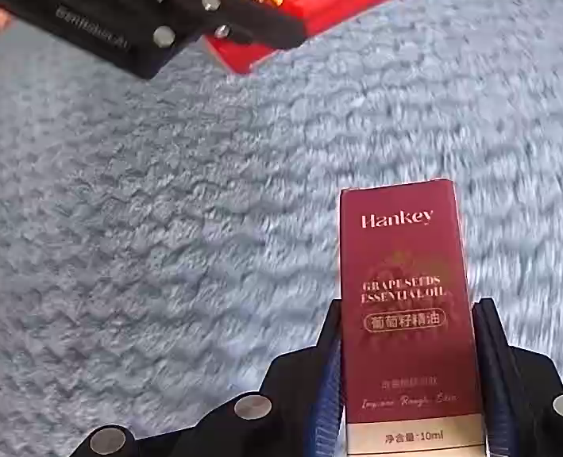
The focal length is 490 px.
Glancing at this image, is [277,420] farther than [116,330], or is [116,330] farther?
[116,330]

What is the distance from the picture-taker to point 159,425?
0.258 m

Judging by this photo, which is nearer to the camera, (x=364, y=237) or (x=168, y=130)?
(x=364, y=237)

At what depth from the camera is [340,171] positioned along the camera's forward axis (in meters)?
0.305

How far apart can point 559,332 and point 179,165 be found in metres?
0.274

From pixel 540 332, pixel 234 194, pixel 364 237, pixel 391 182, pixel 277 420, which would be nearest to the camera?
pixel 277 420

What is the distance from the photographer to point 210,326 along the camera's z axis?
0.278 m

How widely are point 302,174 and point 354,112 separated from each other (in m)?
0.059

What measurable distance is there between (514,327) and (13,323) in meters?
0.344

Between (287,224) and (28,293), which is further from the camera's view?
(28,293)

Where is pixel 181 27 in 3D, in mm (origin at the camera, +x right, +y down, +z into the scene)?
(-42, -75, 174)

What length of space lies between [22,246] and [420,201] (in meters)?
0.364

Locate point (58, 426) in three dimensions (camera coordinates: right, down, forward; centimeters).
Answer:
(-15.3, 12.7, 27.7)

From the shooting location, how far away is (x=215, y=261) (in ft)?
0.983

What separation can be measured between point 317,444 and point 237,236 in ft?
0.767

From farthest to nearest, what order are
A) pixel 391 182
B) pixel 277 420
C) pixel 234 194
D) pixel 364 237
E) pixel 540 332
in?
pixel 234 194 > pixel 391 182 > pixel 540 332 > pixel 364 237 > pixel 277 420

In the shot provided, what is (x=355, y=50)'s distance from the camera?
0.361 meters

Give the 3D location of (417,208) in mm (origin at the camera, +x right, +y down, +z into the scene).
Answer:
(30, -4, 105)

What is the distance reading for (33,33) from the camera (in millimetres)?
583

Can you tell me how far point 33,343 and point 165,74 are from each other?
0.824 feet

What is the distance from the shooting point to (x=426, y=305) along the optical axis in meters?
0.095

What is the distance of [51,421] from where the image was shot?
0.280 m

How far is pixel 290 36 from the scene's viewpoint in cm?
19.4
